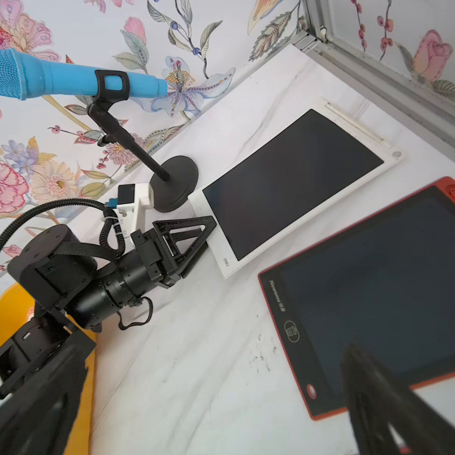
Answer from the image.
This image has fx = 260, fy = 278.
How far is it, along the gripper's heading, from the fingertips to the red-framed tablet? about 125 millimetres
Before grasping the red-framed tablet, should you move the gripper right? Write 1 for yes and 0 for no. 1
